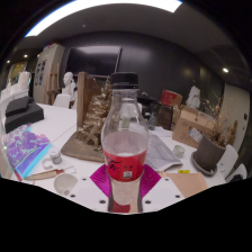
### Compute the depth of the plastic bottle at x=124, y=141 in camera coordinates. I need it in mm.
The plastic bottle at x=124, y=141 sits about 86mm away.

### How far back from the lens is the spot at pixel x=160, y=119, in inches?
Close to 83.4in.

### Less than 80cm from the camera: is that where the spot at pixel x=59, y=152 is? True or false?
true

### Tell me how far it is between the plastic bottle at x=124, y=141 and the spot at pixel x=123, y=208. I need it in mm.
Just about 300mm.

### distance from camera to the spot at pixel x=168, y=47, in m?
Approximately 1.742m.

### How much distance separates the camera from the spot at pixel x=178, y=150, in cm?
Depth: 55.6cm.

